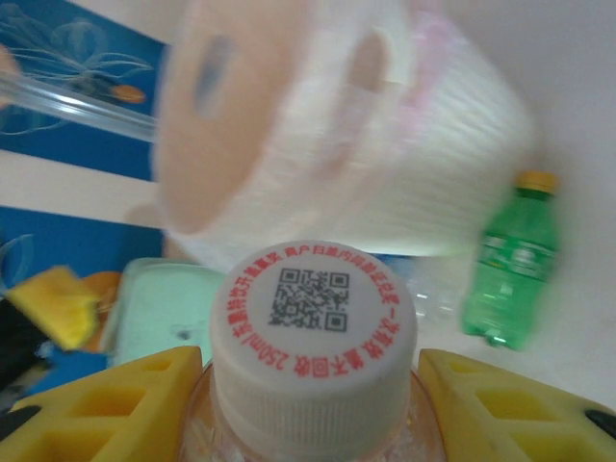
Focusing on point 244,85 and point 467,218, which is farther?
point 244,85

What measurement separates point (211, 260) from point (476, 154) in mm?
220

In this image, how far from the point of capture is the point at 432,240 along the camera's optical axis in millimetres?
352

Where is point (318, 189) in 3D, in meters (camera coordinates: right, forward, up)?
(0.007, 0.215, 0.024)

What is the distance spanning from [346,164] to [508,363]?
287 millimetres

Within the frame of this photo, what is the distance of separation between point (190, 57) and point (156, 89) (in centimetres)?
44.3

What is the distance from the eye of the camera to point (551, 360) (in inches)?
13.22

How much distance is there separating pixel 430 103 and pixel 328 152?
81 millimetres

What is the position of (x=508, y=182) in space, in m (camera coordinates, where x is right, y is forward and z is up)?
(0.183, 0.340, 0.044)

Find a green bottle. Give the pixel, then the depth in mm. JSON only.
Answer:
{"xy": [510, 261], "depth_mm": 322}

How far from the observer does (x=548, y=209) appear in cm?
33.4

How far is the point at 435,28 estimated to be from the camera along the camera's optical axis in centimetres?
22.4

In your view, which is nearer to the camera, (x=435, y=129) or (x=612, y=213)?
(x=435, y=129)

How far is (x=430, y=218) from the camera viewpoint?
312 mm

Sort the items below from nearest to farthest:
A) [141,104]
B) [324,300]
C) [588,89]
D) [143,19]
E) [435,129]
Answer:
[324,300]
[435,129]
[588,89]
[143,19]
[141,104]

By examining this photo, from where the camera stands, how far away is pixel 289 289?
74 mm

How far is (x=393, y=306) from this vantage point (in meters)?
0.071

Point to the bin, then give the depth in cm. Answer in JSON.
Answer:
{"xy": [385, 164], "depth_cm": 22.3}

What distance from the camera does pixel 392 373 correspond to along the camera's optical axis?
6.2 cm

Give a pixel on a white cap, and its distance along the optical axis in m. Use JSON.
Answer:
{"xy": [313, 322], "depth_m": 0.067}
